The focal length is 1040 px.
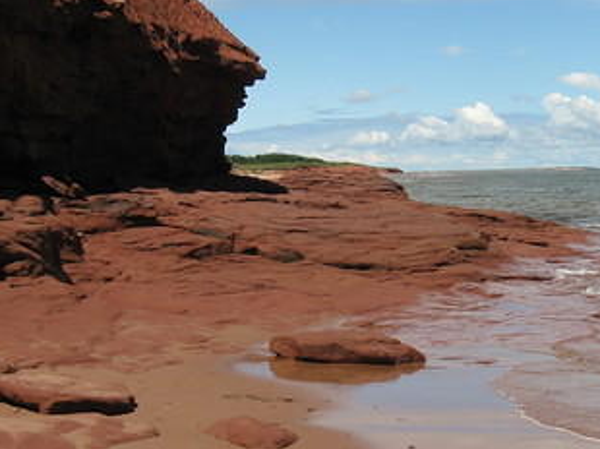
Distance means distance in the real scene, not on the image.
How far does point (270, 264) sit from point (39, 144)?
185 inches

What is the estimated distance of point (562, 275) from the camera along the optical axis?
2134 centimetres

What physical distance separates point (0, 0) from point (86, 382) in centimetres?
1105

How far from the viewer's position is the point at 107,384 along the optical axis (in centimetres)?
888

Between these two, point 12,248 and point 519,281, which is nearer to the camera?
point 12,248

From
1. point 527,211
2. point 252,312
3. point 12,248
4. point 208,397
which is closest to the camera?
point 208,397

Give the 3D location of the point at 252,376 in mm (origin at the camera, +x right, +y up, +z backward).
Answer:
(-494, -1595, -10900)

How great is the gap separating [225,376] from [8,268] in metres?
3.50

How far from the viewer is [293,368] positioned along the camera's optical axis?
1144 centimetres

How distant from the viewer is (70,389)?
850cm

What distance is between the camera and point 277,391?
33.2 feet

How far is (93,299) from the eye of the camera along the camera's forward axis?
44.1 feet

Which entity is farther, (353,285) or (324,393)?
(353,285)

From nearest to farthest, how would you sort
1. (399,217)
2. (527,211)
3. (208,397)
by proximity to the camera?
(208,397) < (399,217) < (527,211)

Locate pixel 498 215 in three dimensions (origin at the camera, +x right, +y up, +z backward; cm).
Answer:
(577, 26, -2990)

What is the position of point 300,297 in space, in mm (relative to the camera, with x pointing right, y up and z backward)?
(21, -1173, -16755)

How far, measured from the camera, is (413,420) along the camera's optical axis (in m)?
8.97

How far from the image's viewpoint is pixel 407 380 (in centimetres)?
1086

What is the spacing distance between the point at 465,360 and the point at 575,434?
3.74 m

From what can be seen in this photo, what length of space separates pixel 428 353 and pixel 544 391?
278cm

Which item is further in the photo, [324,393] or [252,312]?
[252,312]

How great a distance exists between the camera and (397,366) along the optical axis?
11485 mm

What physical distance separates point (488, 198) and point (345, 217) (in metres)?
47.5
